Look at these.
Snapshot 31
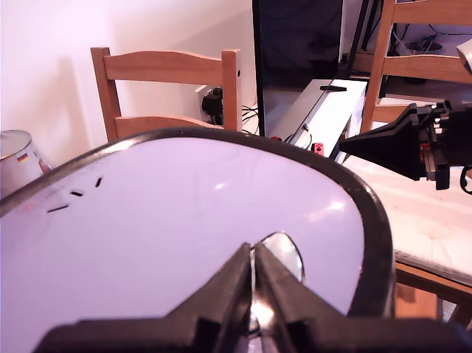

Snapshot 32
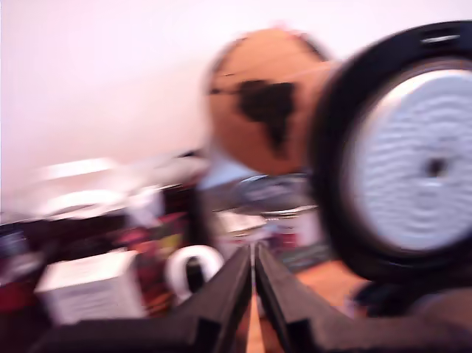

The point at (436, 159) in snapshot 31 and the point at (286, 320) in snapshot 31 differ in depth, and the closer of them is the point at (286, 320) in snapshot 31.
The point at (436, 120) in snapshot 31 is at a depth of 0.316 metres.
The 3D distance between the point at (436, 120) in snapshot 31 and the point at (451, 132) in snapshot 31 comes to 0.017 metres.
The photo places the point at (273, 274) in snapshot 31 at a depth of 0.101 metres.
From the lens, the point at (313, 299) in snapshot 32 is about 0.087 metres away.
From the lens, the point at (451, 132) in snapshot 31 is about 0.307 metres away.
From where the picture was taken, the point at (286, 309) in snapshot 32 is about 0.082 metres away.
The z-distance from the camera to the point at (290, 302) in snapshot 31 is 0.085 metres.
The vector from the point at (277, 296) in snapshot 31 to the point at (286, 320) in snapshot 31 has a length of 0.011 metres.
